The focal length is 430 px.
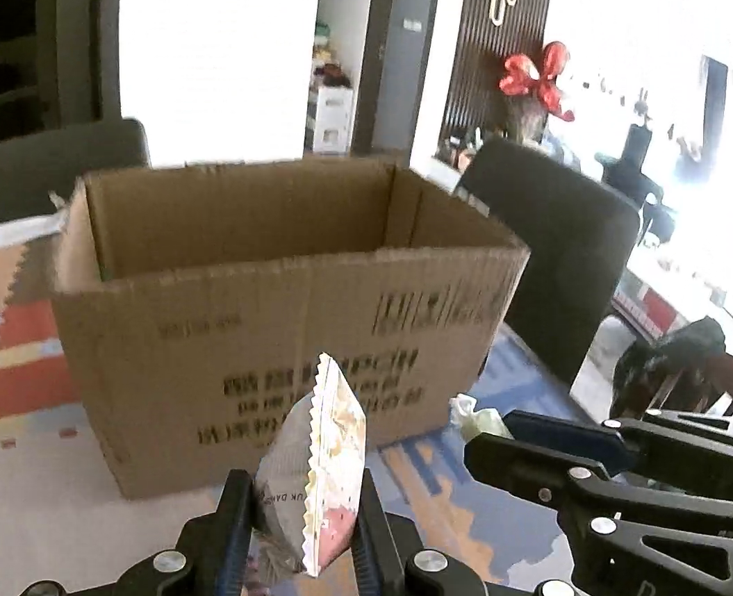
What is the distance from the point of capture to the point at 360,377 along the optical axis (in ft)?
0.711

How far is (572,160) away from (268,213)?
341.3 centimetres

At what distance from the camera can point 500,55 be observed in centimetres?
225.3

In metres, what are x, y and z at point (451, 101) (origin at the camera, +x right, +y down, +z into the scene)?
(0.543, -1.196, 2.361)

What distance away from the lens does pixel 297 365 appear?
193mm

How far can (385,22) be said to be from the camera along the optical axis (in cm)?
299.0

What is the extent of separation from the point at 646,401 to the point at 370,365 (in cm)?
48.6

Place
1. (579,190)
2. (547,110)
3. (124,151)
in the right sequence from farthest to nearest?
(547,110)
(579,190)
(124,151)

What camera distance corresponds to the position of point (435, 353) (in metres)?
0.232

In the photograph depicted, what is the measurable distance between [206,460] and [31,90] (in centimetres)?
323.2

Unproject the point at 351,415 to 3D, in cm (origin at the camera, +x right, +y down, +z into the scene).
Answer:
(-0.4, 2.9, 10.4)

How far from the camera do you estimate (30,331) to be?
0.990 ft

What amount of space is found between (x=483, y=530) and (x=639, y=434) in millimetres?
146

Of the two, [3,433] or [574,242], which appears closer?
[3,433]

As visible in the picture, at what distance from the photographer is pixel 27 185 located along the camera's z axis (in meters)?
0.538

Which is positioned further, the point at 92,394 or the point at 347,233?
the point at 347,233

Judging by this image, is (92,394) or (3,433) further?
(3,433)

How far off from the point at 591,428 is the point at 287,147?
1421mm

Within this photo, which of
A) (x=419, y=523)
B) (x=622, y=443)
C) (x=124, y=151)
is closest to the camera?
(x=622, y=443)

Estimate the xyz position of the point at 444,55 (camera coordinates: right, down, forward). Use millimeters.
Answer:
(516, -1478, 2274)

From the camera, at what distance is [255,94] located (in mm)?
1238

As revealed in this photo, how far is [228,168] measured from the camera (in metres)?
0.265

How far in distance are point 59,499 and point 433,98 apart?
2726 millimetres
